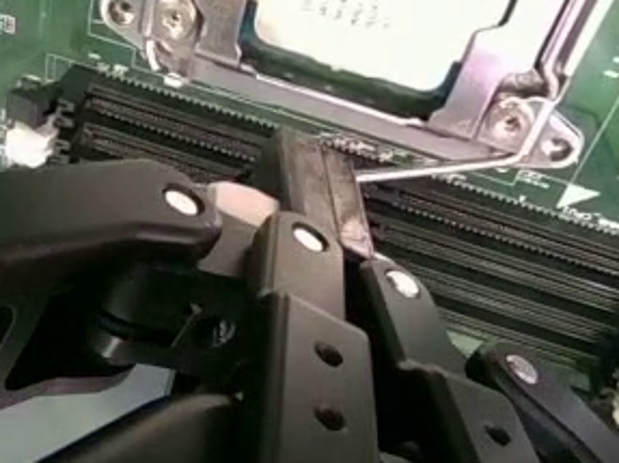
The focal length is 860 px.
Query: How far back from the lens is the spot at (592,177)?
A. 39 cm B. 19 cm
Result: B
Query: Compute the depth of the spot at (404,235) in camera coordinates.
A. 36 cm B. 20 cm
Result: B
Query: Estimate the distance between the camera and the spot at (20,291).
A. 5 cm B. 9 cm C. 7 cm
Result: B
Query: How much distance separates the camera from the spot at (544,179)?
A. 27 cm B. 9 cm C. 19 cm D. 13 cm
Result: C
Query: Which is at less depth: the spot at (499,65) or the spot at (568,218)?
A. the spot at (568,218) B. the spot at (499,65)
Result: B
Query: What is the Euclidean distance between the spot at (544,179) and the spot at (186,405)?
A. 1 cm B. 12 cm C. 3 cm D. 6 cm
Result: B
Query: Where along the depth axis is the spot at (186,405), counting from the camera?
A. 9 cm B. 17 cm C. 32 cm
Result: A
